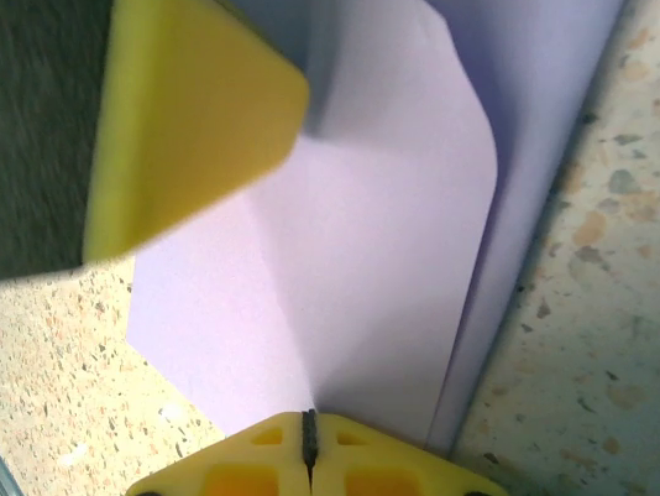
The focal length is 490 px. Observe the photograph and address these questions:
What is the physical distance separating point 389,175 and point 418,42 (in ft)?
0.065

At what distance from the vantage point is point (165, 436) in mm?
132

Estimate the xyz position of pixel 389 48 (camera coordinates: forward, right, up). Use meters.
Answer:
(0.076, 0.009, 0.031)

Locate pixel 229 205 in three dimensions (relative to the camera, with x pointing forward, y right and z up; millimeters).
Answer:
(105, -22, 9)

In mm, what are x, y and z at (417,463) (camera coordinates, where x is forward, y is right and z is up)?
(70, 13, -31)

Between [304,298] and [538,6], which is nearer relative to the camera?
[538,6]

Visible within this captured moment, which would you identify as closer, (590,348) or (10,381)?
(590,348)

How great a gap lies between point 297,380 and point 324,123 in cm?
5.0

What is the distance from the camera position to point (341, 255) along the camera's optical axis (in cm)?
8.7

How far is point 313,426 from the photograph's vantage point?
8.2cm

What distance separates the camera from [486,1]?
0.066 meters

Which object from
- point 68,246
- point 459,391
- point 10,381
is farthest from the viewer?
point 10,381

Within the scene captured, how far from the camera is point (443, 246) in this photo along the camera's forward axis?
2.92 inches

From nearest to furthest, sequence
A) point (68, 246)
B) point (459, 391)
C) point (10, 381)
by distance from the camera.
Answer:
point (68, 246) < point (459, 391) < point (10, 381)

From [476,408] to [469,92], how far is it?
0.153ft

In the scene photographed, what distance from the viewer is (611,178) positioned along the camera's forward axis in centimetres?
6.0

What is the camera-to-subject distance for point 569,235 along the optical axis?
0.210ft

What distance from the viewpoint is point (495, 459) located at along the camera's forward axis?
7.3cm

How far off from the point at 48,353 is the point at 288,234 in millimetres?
140

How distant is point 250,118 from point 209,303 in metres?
0.058

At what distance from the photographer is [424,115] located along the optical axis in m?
0.074

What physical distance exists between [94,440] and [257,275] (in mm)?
110
